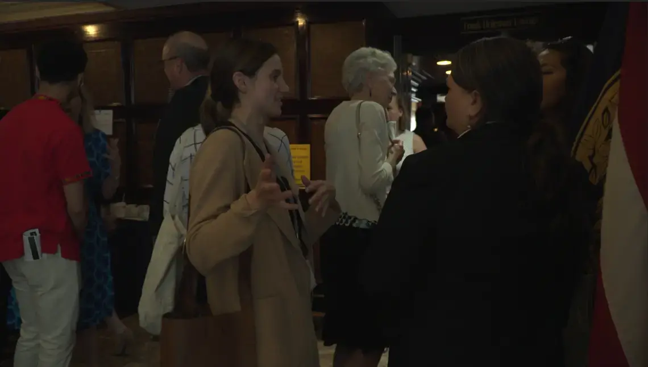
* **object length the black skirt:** 0.56 m
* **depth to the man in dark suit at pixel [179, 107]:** 3.62 m
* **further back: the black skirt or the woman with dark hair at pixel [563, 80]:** the black skirt
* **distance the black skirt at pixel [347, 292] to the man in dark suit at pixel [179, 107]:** 1.11 m
